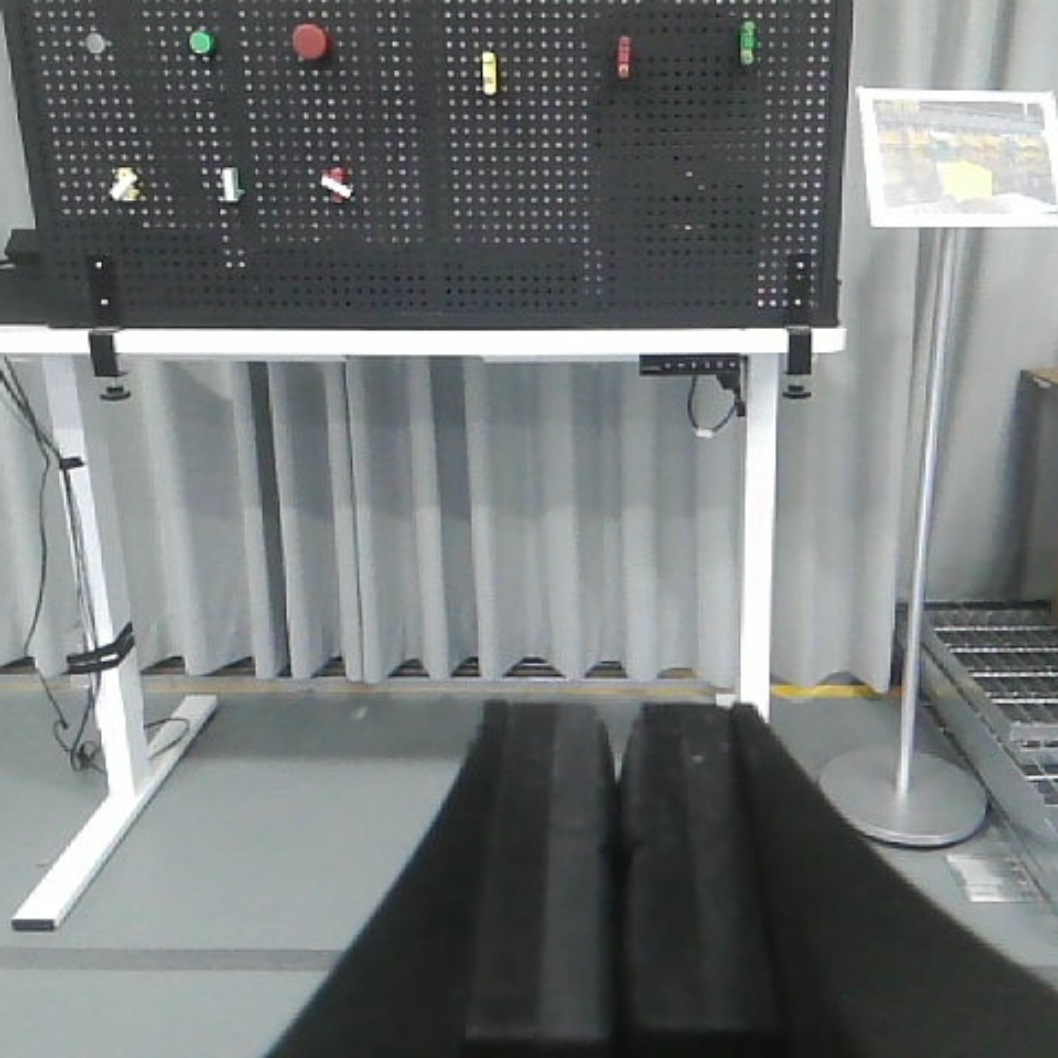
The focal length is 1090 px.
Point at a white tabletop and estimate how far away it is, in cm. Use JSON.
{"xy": [360, 340], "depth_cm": 137.1}
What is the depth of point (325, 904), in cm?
160.2
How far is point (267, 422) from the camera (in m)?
2.135
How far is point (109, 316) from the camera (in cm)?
137.8
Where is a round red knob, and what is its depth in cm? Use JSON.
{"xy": [309, 40], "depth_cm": 126.3}
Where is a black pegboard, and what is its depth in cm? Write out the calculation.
Position in the image: (426, 155)
Edge pixels: (27, 165), (840, 165)
Span in the image = 840 - 27 = 813 px
Physical span ≈ 98.1 cm
Distance = focal length · physical span / span in the image = 1090 · 98.1 / 813 = 131.5 cm
